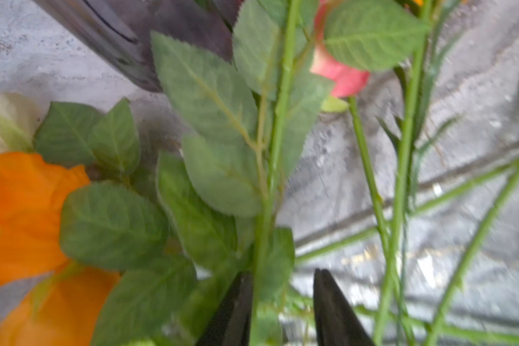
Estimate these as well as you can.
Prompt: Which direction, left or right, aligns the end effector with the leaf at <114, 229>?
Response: The leaf at <114, 229>? left.

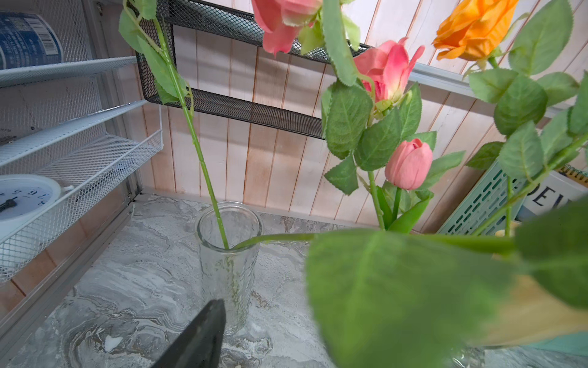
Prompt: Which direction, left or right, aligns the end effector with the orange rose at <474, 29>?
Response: The orange rose at <474, 29>? right.

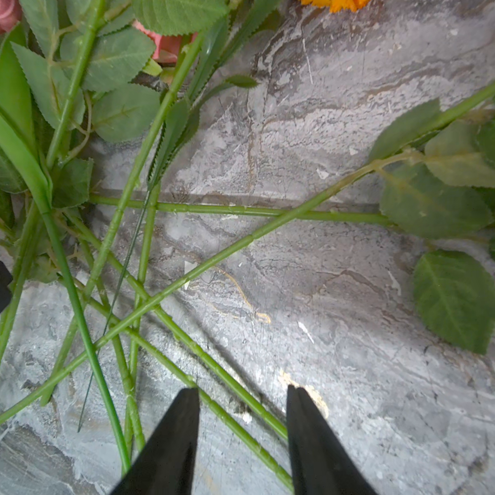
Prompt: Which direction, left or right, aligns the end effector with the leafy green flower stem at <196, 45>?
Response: The leafy green flower stem at <196, 45>? left.

